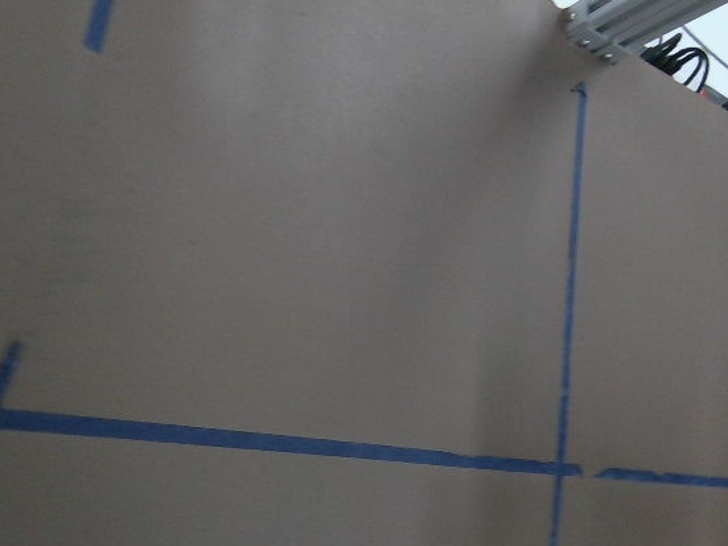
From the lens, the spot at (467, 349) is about 46 cm away.
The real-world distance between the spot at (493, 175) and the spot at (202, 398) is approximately 28 cm.
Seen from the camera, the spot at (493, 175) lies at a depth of 49 cm.
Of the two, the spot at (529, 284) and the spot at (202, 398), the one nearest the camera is the spot at (202, 398).
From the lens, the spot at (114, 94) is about 35 cm away.
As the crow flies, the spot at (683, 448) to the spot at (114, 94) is 56 cm.
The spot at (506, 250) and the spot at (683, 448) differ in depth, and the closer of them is the spot at (506, 250).
